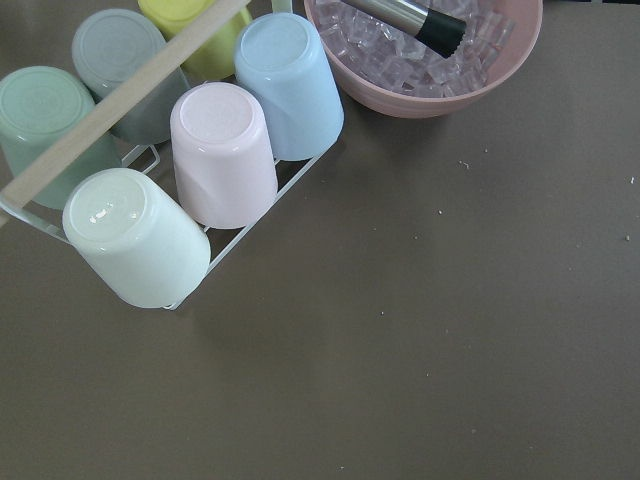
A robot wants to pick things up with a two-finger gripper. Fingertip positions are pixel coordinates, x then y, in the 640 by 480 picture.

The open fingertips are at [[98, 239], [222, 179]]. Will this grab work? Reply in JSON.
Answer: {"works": false, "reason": "finger_hits_object"}

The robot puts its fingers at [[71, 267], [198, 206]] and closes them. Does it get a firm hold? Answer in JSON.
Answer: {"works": true}

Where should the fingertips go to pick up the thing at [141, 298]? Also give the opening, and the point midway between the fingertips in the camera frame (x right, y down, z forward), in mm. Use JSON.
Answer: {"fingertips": [[63, 249], [199, 204]], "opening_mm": 87, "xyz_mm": [-118, -10, 292]}

